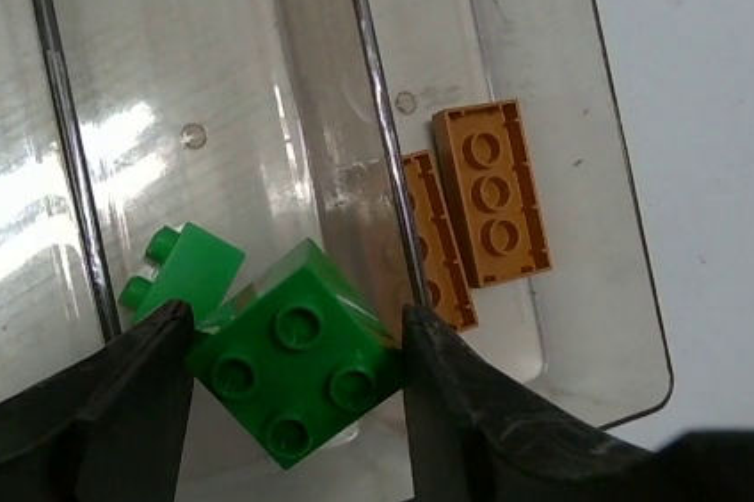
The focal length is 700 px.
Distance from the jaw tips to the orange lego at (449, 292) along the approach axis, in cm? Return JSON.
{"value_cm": 6.2}
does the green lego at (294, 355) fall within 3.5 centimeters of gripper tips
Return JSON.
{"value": true}
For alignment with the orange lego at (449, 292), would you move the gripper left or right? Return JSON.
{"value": "right"}
